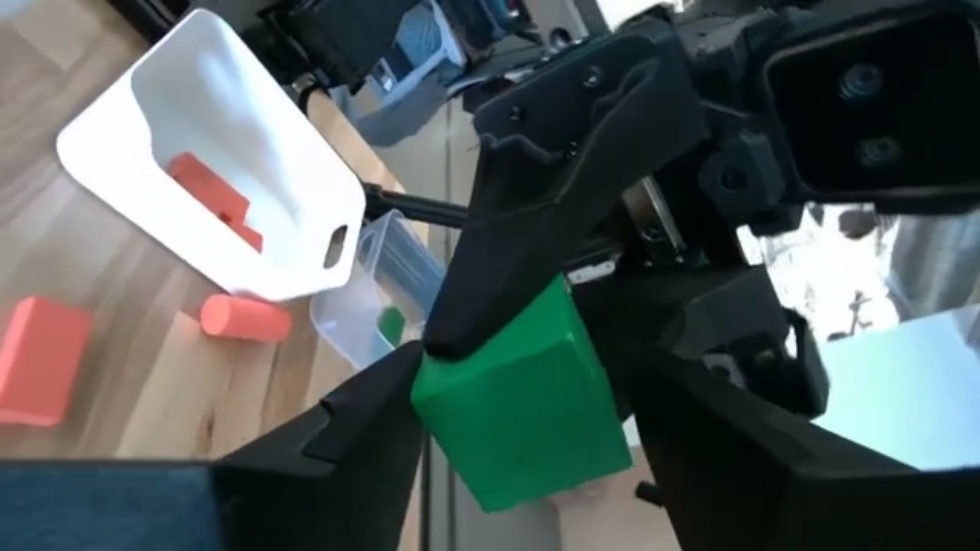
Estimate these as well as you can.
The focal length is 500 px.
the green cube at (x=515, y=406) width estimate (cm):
3.3
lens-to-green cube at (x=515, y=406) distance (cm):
9.1
